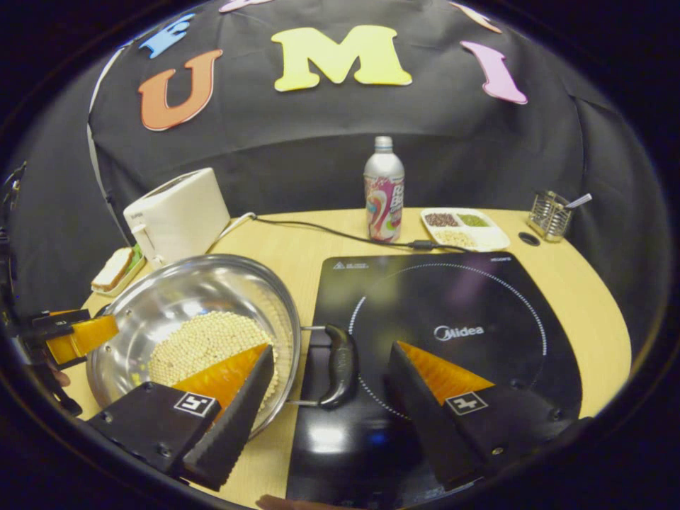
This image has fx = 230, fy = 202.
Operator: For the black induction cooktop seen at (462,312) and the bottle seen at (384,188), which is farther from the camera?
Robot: the bottle
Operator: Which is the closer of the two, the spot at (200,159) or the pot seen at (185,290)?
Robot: the pot seen at (185,290)
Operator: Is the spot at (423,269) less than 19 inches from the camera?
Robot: yep
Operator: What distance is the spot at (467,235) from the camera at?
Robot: approx. 374 millimeters
